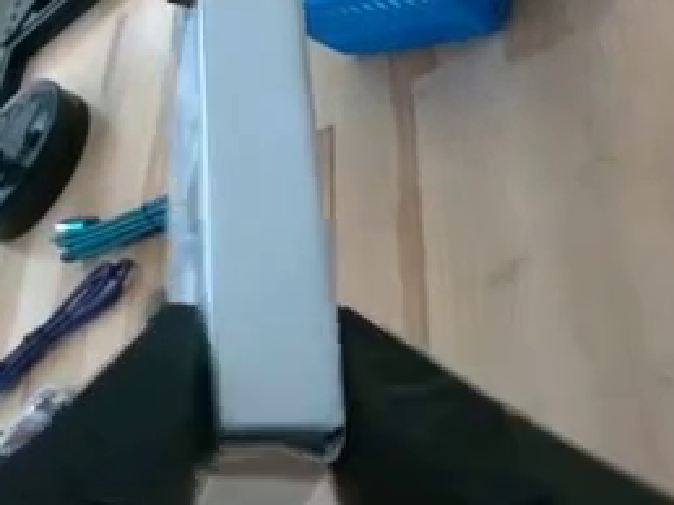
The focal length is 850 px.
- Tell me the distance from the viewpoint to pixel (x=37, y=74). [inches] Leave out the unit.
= 27.4
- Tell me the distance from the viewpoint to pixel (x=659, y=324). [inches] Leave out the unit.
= 10.6
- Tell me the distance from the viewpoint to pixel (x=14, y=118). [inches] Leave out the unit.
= 24.1
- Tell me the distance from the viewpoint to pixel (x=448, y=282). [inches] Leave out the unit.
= 12.7
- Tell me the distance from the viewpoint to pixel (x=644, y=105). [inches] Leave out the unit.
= 12.0
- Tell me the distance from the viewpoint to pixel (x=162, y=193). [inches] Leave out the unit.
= 19.0
